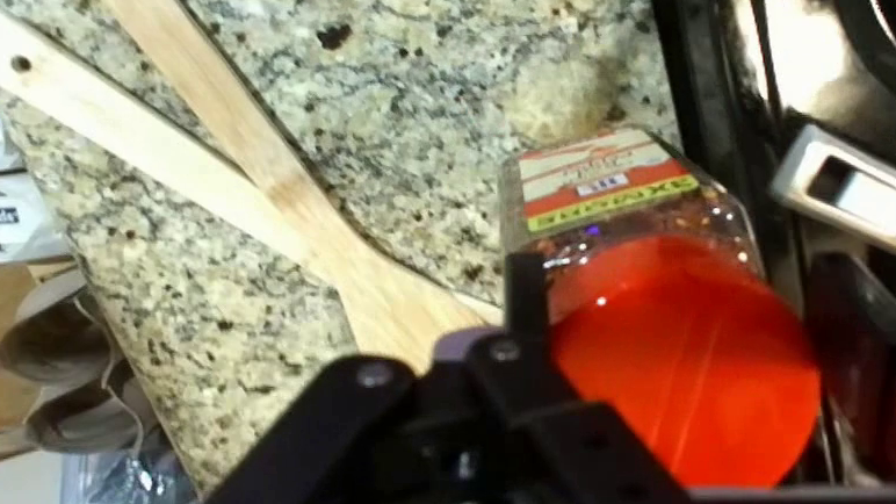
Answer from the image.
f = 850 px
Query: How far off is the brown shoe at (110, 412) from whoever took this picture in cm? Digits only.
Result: 75.7
